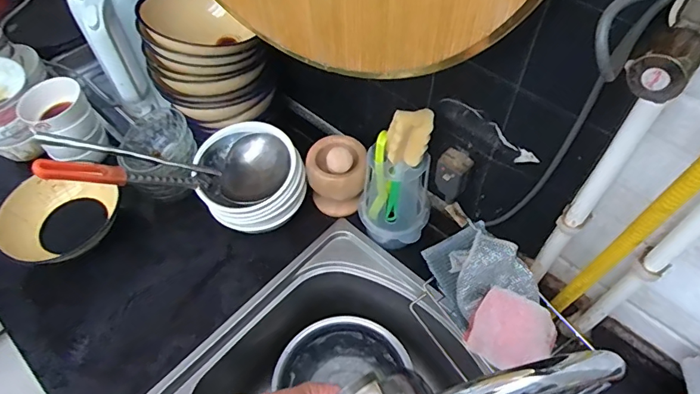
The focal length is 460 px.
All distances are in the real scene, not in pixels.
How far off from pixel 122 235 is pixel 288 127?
0.361 meters

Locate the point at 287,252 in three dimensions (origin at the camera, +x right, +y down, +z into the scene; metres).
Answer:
(-0.103, 0.091, 0.765)

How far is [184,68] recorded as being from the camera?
0.681 metres

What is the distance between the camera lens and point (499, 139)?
57.3 cm

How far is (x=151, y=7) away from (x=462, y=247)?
1.919 ft

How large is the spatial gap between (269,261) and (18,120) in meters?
0.493

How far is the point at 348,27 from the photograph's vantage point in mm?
466

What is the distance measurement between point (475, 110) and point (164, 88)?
45.9 centimetres

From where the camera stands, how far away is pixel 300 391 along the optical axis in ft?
1.652

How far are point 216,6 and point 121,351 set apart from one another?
0.553 metres

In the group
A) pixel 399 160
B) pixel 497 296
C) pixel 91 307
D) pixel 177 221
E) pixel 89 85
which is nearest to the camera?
pixel 497 296

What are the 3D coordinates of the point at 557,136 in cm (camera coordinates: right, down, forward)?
(22.7, -6.6, 50.8)

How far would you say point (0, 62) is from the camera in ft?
2.672

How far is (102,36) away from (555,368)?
0.783m

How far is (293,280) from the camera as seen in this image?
2.436ft

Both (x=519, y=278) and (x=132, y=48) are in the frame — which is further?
(x=132, y=48)

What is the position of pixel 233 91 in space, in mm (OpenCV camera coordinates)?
(-181, -164, 721)

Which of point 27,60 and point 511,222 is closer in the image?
point 511,222

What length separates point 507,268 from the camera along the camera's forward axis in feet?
1.805

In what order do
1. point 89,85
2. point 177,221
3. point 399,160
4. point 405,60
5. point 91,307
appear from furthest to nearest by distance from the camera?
point 89,85, point 177,221, point 91,307, point 399,160, point 405,60

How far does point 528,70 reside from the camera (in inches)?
19.03

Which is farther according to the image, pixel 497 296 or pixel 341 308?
pixel 341 308

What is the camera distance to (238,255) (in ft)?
2.560
